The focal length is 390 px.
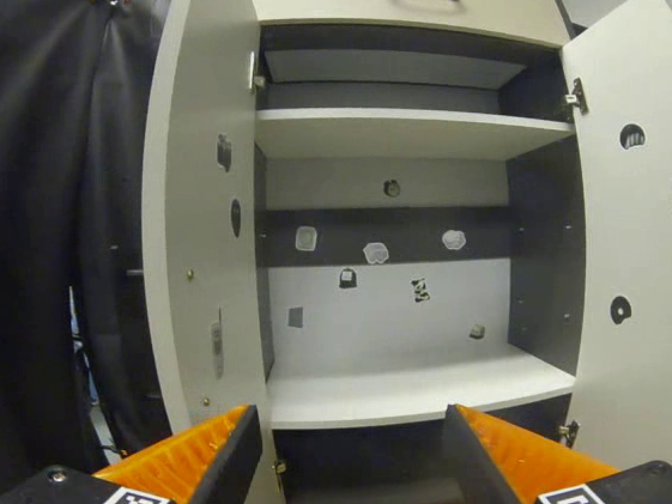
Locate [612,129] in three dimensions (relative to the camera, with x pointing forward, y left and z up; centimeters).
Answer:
(37.2, -35.1, 17.6)

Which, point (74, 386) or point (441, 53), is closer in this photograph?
point (441, 53)

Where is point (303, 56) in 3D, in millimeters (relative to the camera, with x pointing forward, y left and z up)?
(545, 55, 357)

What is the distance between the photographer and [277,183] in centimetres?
68.9

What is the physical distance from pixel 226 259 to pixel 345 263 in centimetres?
40.5

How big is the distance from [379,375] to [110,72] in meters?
0.901

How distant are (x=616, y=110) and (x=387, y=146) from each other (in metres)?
0.368

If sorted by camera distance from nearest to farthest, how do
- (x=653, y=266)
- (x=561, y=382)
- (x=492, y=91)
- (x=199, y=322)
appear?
(x=199, y=322), (x=653, y=266), (x=561, y=382), (x=492, y=91)

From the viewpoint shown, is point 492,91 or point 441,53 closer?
point 441,53

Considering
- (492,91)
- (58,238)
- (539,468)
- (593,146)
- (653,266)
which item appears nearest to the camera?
(539,468)

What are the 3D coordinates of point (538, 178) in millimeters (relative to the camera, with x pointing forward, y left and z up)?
(591, -352, 144)

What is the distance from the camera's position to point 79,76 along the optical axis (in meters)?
0.591

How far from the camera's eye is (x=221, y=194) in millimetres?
287

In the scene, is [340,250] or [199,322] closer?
[199,322]

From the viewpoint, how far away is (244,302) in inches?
14.48

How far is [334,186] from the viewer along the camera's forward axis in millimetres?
692

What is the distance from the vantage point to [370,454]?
0.619 metres

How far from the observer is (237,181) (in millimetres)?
354

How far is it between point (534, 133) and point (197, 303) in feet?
1.728

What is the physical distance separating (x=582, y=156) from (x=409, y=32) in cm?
31.7

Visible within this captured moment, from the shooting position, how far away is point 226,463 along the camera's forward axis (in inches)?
4.19

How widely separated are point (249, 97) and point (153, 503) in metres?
0.431

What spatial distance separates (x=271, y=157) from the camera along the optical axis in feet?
2.177
